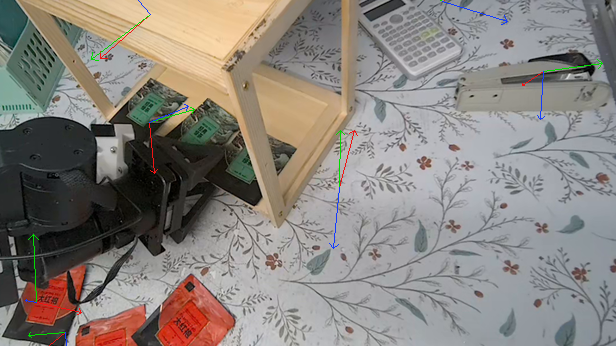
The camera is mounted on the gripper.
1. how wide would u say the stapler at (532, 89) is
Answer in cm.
5.8 cm.
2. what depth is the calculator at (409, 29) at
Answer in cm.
54.5 cm.
